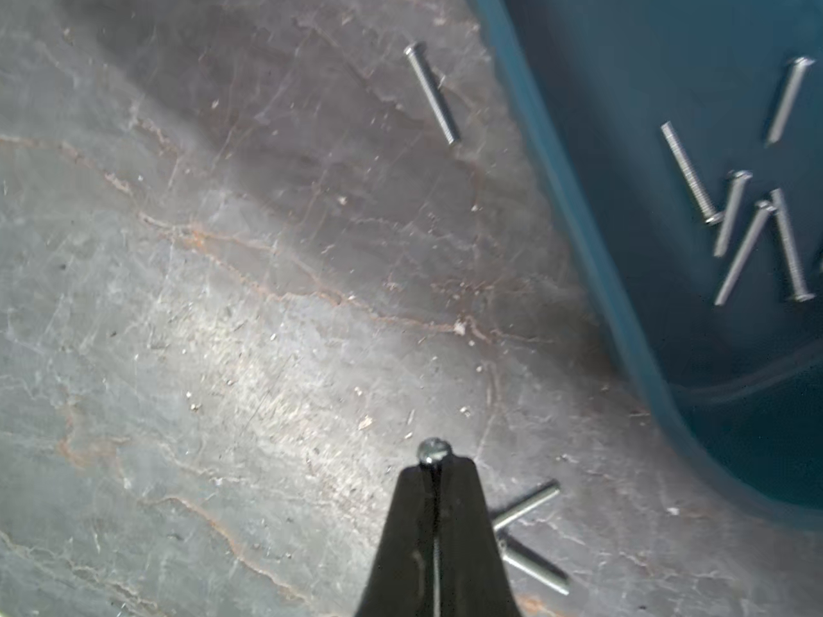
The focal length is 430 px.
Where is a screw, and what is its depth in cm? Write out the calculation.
Position in the image: (711, 214)
Edge pixels: (661, 126), (716, 222)
Size in the image = sqrt((716 - 661)**2 + (222 - 126)**2) = 111 px
Physical size ~ 4.4 cm
Distance from the camera = focal length * physical size / size in the image = 430 * 4.4 / 111 = 17.0 cm
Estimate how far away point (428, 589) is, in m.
0.07
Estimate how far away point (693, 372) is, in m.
0.18
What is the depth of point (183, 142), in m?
0.19
